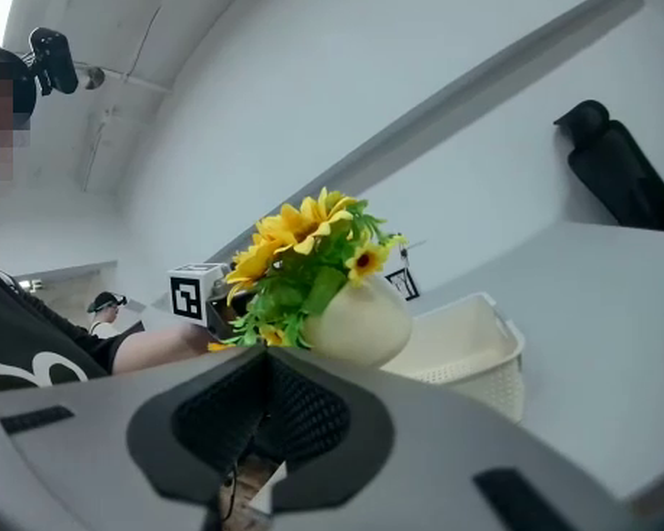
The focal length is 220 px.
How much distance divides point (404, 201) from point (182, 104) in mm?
1717

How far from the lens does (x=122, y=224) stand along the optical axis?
1768 mm

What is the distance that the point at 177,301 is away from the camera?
0.228 m

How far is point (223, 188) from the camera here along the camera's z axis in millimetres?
1179

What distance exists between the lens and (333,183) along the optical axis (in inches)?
43.52

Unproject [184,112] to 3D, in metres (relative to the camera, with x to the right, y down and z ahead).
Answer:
(-1.060, -1.161, 1.155)

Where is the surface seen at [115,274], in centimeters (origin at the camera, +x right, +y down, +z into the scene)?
(-236.3, 16.6, 168.7)

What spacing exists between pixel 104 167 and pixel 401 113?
271.7cm

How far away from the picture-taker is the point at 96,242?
1467 mm

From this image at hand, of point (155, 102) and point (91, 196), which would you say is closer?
point (155, 102)

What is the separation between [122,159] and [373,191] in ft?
8.208

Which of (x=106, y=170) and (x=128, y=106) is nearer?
(x=128, y=106)

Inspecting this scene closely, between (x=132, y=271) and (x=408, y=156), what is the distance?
2719mm

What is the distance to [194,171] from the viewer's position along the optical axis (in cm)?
123.3

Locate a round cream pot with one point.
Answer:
(358, 317)

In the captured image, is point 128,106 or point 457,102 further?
point 128,106

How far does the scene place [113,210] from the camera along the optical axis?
169.8 centimetres

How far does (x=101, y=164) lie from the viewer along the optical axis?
1.301m
